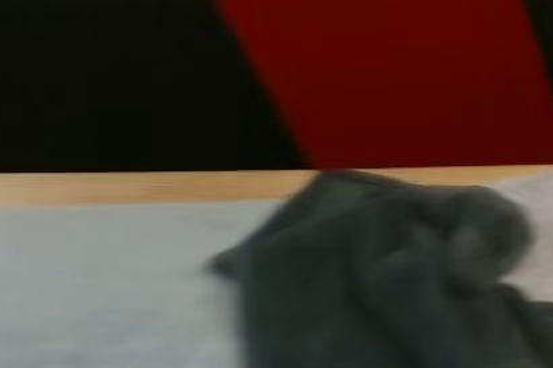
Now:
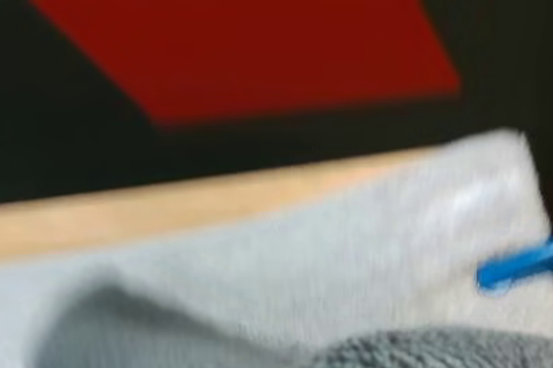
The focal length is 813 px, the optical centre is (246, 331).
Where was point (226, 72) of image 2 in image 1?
[404, 124]
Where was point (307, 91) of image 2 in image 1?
[465, 148]
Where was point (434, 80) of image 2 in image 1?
out of view
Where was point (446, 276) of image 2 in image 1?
out of view
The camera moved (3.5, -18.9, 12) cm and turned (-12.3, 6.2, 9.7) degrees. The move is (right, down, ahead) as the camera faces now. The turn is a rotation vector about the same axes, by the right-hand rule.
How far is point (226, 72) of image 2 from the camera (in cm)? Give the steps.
Same point in image 1: (404, 124)
Lens distortion: small
Corrected for the turn = (404, 124) rotated by (12.3, -6.2, -9.7) degrees = (269, -90)
Shift in y = -90 - 72 = -162 px
Pixels from centre = -90 - 331 = -421 px
Depth = (focal length × move down - pixels from centre × move ahead) / shift = (813 × (-18.9) - (-421) × 12) / (-162) = (-15365.7 - (-5052)) / (-162) = -10313.7 / (-162) = 63.7 cm
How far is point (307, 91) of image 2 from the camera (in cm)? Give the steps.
Same point in image 1: (465, 148)
Lens distortion: small
Corrected for the turn = (465, 148) rotated by (12.3, -6.2, -9.7) degrees = (336, -71)
Shift in y = -71 - 91 = -162 px
Pixels from centre = -71 - 331 = -402 px
Depth = (focal length × move down - pixels from centre × move ahead) / shift = (813 × (-18.9) - (-402) × 12) / (-162) = (-15365.7 - (-4824)) / (-162) = -10541.7 / (-162) = 65.1 cm
